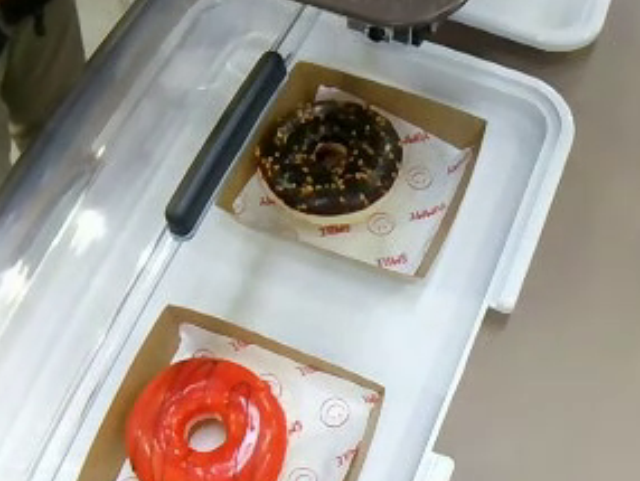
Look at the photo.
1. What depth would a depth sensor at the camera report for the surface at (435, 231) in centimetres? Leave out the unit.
53.4
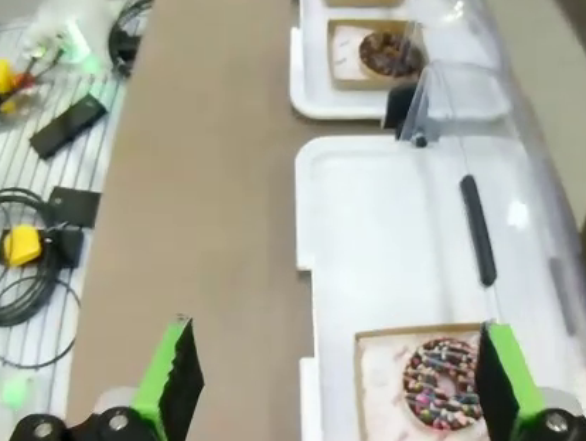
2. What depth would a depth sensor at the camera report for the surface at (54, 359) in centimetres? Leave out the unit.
67.3
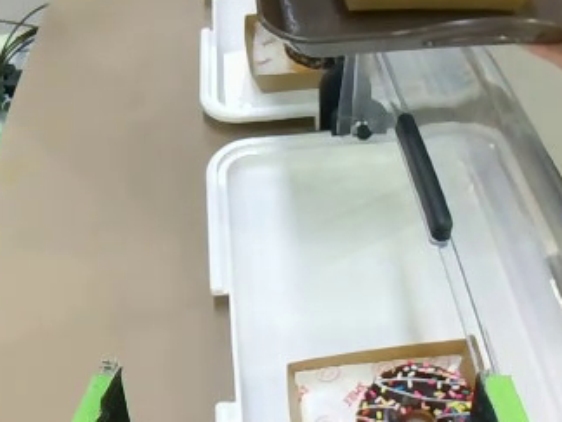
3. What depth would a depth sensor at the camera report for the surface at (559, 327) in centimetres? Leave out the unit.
48.5
